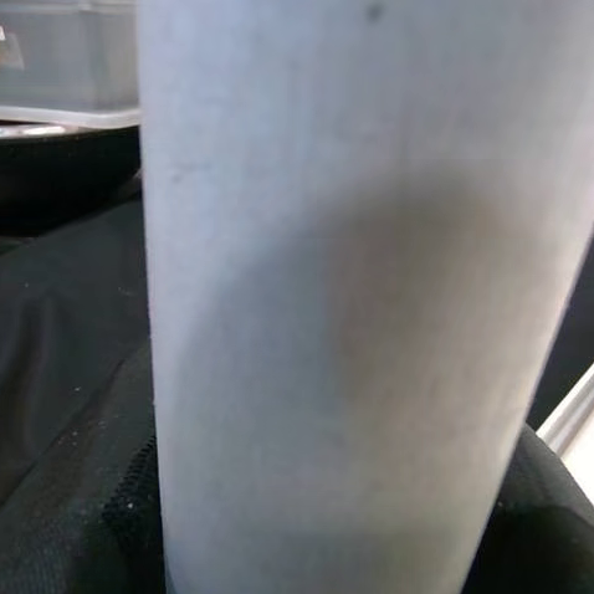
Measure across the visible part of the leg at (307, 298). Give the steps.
Physical size ≈ 4.8 cm
Opposite edges: (149, 298), (568, 298)
Size in the image = 568 - 149 = 419 px
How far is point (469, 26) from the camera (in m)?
0.041
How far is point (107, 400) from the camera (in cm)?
6.8
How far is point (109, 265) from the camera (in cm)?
36.0
